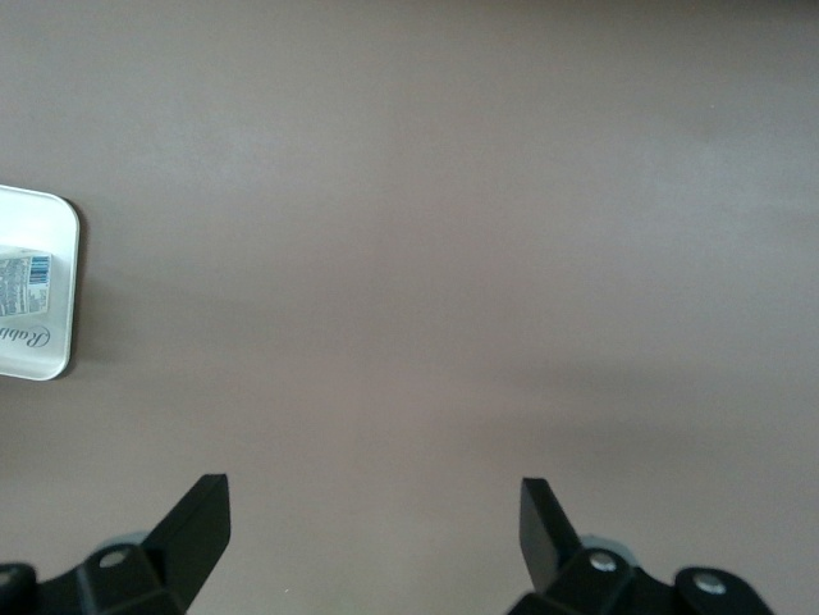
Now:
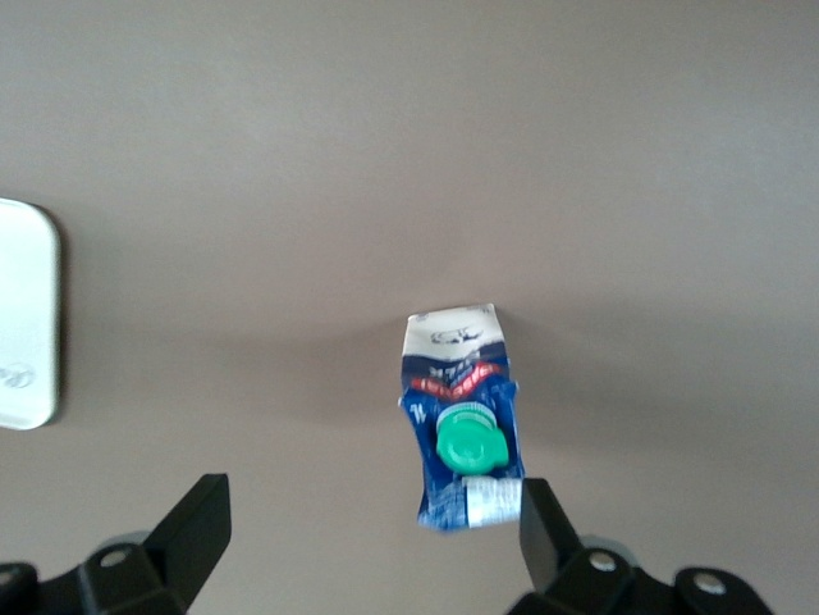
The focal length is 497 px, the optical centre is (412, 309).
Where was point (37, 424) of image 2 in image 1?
[49, 377]
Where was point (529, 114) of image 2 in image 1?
[439, 135]
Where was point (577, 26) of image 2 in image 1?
[470, 76]
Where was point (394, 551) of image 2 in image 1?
[346, 476]
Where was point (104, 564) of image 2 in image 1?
on the gripper
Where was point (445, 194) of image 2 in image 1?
[381, 191]
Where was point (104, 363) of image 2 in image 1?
[110, 325]
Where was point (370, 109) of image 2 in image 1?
[325, 130]
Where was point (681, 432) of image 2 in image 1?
[559, 368]
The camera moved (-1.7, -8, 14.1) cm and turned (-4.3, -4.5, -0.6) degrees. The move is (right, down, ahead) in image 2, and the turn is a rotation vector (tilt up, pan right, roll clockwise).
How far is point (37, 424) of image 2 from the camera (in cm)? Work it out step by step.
Match in image 1: (49, 377)
Lens distortion: small
With the camera's turn undone = (49, 377) rotated by (4.3, 4.5, 0.6) degrees = (107, 333)
Disparity in y = 333 - 424 = -91 px
Pixels from centre = 333 - 309 = 24 px
Depth = (focal length * move down - pixels from centre * move ahead) / disparity = (497 * (-8) - 24 * 14.1) / (-91) = (-3976 - 338.4) / (-91) = -4314.4 / (-91) = 47.4 cm
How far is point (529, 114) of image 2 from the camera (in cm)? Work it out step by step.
Match in image 1: (439, 135)
Lens distortion: small
With the camera's turn undone = (439, 135) rotated by (4.3, 4.5, 0.6) degrees = (482, 91)
Disparity in x = 482 - 529 = -47 px
Pixels from centre = 482 - 412 = 70 px
Depth = (focal length * move right - pixels from centre * move ahead) / disparity = (497 * (-1.7) - 70 * 14.1) / (-47) = (-844.9 - 987) / (-47) = -1831.9 / (-47) = 39.0 cm
